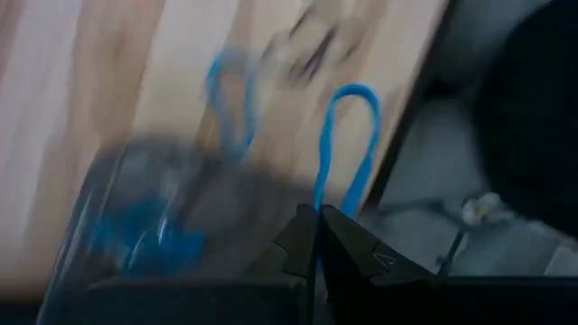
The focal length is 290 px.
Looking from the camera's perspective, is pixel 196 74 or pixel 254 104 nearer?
pixel 196 74

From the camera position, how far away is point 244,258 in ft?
0.893

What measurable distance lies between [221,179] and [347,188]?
0.131m

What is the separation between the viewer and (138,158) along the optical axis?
0.210 meters

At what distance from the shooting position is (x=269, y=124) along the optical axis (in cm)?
24.7

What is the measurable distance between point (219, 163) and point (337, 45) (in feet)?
0.470

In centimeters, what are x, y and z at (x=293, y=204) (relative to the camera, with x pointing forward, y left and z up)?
(28.0, -0.2, -3.8)

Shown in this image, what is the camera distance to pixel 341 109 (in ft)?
0.900

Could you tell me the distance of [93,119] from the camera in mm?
192

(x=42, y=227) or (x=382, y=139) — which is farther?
(x=382, y=139)

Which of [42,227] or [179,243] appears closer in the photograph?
[42,227]

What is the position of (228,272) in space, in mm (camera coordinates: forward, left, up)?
(268, 58, -98)

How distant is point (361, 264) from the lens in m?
0.063

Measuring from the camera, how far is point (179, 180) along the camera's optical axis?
0.227 m

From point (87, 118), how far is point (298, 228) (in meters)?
0.180

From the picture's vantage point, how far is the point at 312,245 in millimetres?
74

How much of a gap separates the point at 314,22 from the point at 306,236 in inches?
8.38
